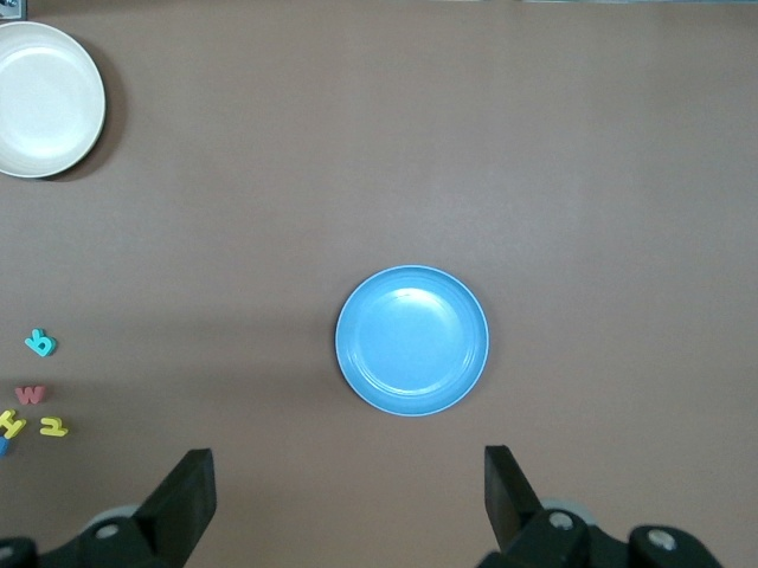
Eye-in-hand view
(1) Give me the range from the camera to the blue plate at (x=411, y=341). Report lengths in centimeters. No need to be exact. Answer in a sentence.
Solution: The distance from the camera to the blue plate at (x=411, y=341) is 61cm.
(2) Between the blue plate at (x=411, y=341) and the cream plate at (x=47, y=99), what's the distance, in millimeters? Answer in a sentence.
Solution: A straight line from the blue plate at (x=411, y=341) to the cream plate at (x=47, y=99) would be 583mm long.
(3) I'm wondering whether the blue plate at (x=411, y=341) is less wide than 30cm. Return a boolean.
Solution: true
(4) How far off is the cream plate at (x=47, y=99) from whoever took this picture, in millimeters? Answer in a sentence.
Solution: The z-distance from the camera to the cream plate at (x=47, y=99) is 607mm.
